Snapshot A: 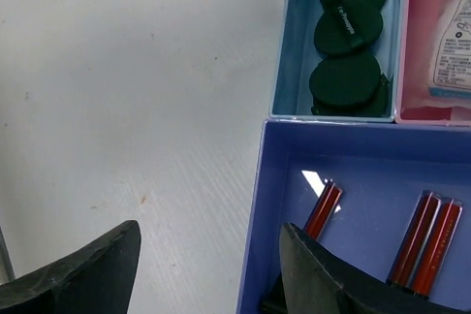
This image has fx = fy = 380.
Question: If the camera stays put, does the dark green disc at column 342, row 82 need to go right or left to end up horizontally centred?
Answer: left

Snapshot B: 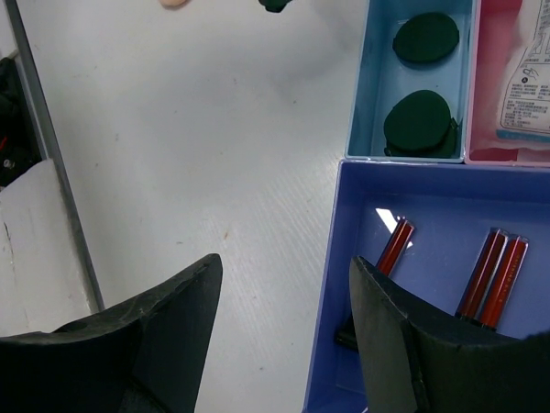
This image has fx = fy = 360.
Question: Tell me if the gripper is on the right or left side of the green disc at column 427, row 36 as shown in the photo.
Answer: left

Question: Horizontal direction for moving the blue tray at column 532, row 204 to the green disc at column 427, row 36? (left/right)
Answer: left

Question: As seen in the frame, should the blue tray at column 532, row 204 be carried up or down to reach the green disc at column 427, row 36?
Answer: up

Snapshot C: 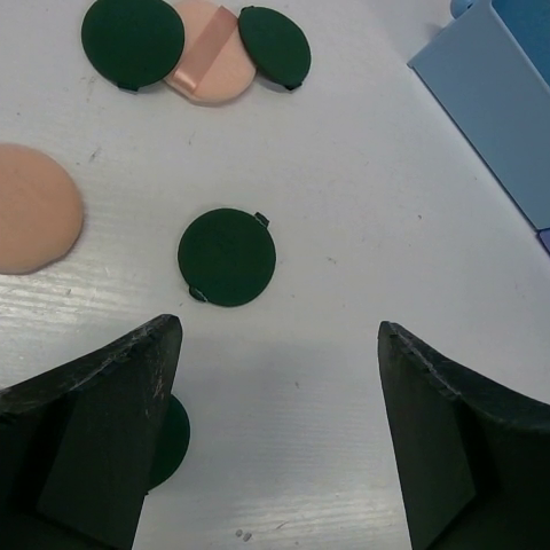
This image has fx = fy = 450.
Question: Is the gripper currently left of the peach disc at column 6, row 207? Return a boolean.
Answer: False

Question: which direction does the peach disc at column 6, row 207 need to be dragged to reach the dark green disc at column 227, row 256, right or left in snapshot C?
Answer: right

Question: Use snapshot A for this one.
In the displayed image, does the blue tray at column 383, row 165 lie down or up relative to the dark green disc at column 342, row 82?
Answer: down

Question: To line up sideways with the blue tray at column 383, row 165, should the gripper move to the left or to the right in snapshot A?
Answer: right

